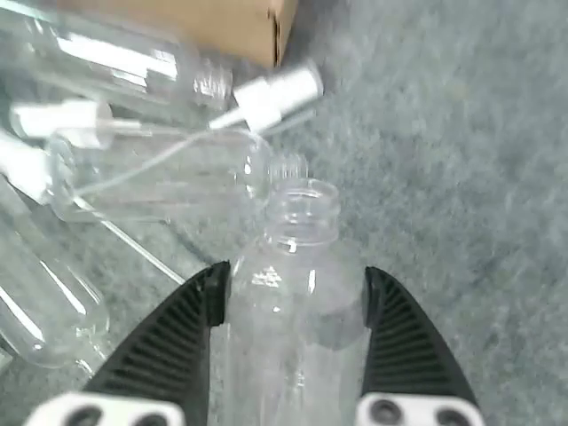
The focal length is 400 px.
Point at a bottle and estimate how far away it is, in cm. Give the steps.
Location: (148, 173)
Edge pixels: (50, 175), (306, 171)
Size in the image = sqrt((306 - 50)**2 + (175 - 171)**2) = 256 px
Real size ~ 13.1 cm
Distance from the camera = focal length * real size / size in the image = 400 * 13.1 / 256 = 20.5 cm
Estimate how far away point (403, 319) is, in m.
0.109
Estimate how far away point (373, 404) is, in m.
0.076
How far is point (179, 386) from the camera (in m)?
0.085
